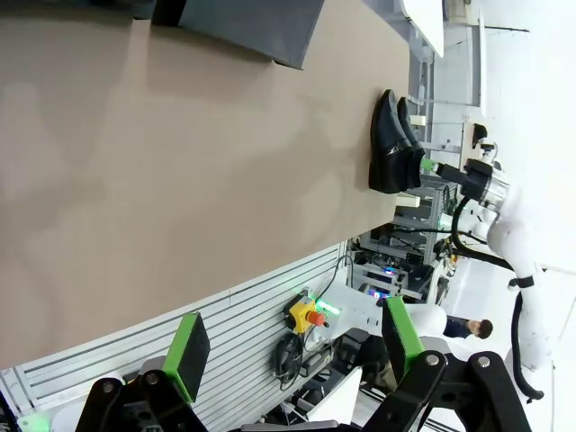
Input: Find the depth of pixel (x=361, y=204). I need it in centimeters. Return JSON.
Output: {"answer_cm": 83.7}
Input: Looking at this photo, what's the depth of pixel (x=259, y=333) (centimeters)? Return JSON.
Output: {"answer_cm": 83.6}
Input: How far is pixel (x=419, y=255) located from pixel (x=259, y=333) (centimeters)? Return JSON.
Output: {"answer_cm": 215.7}
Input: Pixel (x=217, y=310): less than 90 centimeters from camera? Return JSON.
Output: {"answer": true}
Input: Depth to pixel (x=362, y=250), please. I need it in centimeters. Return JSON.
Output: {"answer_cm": 309.0}
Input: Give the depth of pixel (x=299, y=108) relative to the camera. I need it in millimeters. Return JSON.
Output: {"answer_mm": 556}
